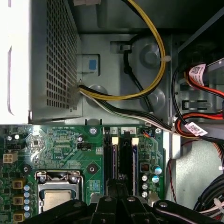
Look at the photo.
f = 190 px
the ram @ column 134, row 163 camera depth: 7.6 in
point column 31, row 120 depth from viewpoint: 2.7 in
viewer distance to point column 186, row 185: 9.0 in
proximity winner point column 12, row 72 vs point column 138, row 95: Point column 12, row 72
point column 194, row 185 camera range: 9.0 in
